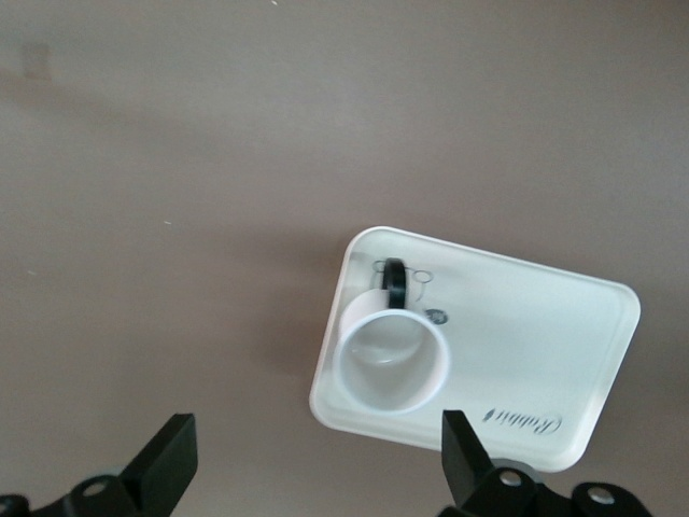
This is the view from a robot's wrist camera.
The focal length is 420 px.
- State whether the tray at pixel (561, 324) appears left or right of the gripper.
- Right.
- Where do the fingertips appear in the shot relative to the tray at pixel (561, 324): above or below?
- Below.
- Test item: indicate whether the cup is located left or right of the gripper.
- Right.
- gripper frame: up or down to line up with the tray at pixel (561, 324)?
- Down.
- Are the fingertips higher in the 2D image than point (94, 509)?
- Yes.
